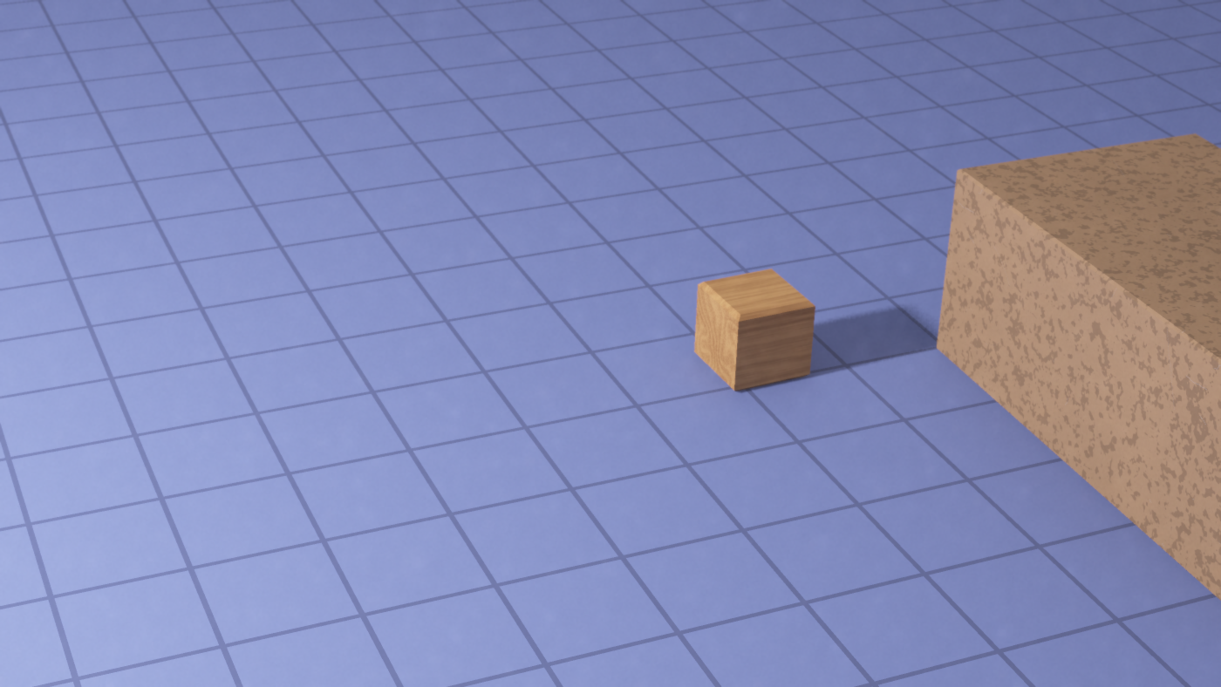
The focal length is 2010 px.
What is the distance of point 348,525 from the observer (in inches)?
22.29

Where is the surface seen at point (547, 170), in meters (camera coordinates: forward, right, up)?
(0.788, -0.025, 0.068)

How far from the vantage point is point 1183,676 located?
1.690 feet

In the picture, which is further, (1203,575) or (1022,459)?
(1022,459)

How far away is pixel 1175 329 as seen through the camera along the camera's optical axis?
543 mm

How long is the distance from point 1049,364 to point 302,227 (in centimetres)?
28.3

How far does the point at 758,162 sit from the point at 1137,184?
0.204 metres

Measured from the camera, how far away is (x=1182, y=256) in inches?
22.91

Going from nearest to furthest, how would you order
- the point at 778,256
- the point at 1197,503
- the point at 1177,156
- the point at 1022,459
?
the point at 1197,503, the point at 1022,459, the point at 1177,156, the point at 778,256

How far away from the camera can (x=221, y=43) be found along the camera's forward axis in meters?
0.903

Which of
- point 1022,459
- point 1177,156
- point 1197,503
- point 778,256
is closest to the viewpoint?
point 1197,503

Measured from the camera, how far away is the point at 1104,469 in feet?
1.919

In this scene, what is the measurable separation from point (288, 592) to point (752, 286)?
188mm

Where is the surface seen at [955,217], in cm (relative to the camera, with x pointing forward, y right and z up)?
(64.1, 11.0, 4.0)

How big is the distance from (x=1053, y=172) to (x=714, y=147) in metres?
0.205

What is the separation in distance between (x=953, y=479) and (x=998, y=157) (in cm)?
25.0

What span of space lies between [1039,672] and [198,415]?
265 mm

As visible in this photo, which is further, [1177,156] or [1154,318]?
[1177,156]

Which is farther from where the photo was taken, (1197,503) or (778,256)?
(778,256)

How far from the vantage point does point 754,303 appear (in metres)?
0.632

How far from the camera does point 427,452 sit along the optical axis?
60.1 centimetres

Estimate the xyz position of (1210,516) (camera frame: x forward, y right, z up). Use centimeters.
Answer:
(54.2, 16.1, -4.7)

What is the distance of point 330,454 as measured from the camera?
1.965 feet
